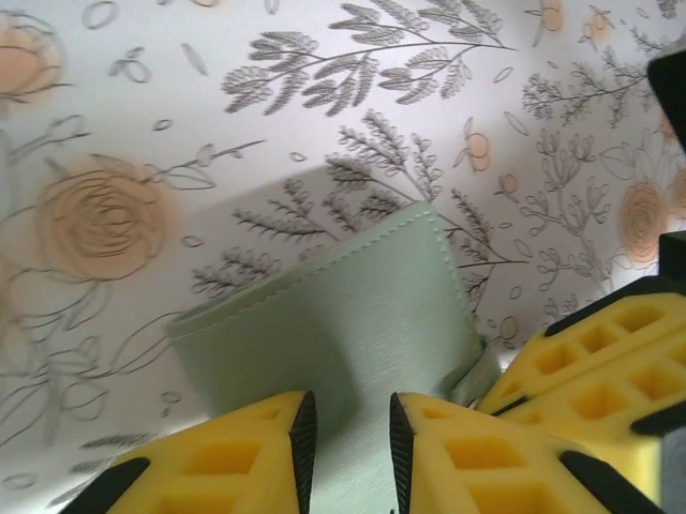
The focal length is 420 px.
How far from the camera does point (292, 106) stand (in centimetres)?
11.9

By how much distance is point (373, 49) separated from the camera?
13.0 cm

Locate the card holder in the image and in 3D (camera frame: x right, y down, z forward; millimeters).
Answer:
(343, 322), at (-1, 15, 100)

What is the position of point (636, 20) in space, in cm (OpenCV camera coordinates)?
(13.2, -10.8, 18.9)

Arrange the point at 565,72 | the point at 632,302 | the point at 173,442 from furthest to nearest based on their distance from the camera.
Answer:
the point at 565,72
the point at 632,302
the point at 173,442

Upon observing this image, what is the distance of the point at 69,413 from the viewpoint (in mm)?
97

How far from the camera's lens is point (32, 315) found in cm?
9.3

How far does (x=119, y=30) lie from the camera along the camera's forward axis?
3.90 inches

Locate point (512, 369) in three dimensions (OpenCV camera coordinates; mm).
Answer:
(47, 32, 118)

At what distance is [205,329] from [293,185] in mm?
50

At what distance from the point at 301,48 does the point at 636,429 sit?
0.124m

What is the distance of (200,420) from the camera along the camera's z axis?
11.1 cm

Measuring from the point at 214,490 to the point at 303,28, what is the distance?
11.7cm

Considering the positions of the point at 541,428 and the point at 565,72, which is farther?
the point at 565,72

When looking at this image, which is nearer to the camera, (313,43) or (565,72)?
(313,43)

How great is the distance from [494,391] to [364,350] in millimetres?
41

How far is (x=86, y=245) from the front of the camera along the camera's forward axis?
0.320 ft

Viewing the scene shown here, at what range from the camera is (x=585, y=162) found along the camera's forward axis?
0.579 feet
